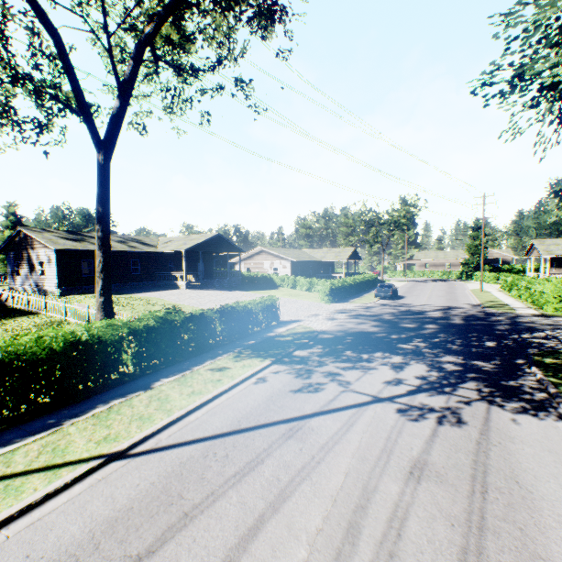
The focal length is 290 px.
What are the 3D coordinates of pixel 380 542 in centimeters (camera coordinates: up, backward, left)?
(-375, -415, -142)

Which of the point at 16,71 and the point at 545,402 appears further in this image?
the point at 16,71

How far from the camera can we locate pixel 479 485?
5.21 meters

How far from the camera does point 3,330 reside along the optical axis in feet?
48.9

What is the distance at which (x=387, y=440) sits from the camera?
655 centimetres

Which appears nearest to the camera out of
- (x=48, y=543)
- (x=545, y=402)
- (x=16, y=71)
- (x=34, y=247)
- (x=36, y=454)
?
(x=48, y=543)

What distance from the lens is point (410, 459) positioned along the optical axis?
19.4 feet

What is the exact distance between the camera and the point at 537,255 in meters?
40.9

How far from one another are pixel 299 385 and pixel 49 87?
562 inches

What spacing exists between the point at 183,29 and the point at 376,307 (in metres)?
22.9

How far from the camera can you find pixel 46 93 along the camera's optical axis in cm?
1102

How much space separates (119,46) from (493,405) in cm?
2263

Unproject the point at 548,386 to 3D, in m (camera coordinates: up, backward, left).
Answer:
(-3.26, -9.03, -8.22)

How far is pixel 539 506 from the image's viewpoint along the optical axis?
475 centimetres

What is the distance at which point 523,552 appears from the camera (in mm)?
3992

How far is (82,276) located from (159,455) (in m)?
27.0

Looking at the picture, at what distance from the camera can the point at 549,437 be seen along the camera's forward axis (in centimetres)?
661

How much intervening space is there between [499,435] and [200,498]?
660 cm

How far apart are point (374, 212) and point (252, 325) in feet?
135

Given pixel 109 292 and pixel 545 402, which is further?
pixel 109 292

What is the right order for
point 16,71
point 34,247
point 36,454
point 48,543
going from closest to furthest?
point 48,543 → point 36,454 → point 16,71 → point 34,247

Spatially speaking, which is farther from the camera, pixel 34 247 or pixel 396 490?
pixel 34 247

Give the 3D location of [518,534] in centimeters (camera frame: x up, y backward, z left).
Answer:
(-371, -427, -348)
